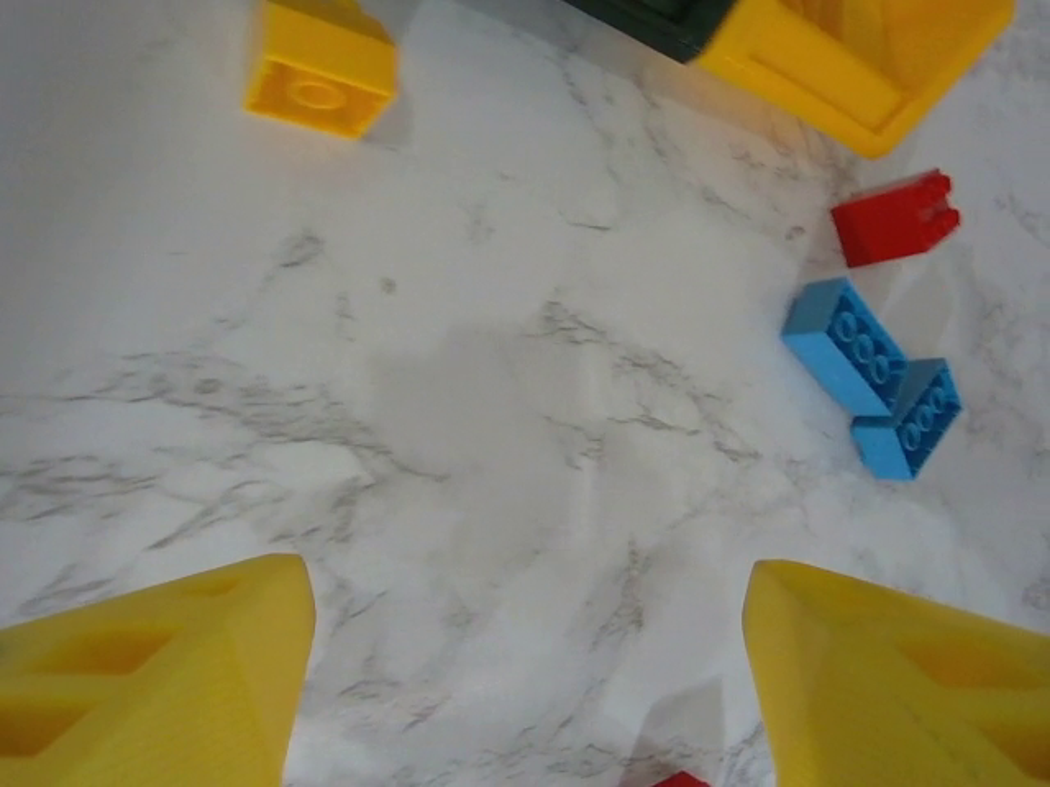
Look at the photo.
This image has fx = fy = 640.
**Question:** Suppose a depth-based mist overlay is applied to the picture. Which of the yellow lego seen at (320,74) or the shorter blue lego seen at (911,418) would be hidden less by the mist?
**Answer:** the yellow lego

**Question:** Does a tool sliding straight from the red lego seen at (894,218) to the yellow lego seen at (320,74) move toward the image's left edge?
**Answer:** yes

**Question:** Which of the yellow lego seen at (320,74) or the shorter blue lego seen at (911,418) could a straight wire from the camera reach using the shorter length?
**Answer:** the yellow lego

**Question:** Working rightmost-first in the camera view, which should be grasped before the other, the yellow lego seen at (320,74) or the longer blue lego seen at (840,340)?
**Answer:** the longer blue lego

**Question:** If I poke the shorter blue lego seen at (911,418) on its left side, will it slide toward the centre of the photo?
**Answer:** no

